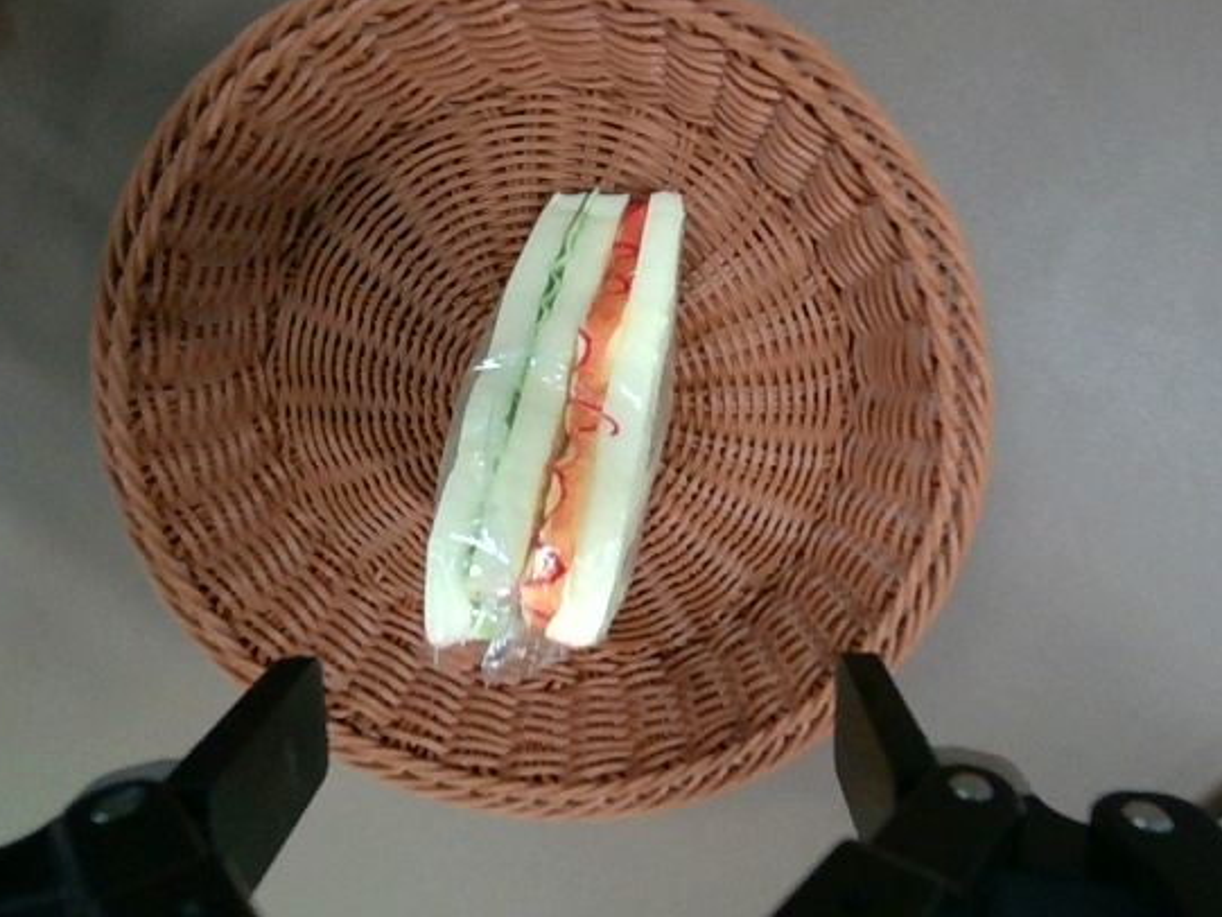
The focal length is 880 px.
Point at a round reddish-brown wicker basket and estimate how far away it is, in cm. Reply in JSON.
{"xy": [236, 285], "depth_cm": 30.7}
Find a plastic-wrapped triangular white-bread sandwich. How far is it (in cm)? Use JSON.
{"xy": [556, 428], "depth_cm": 23.2}
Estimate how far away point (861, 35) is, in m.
0.302
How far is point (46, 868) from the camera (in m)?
0.093
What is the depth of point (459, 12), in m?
0.263
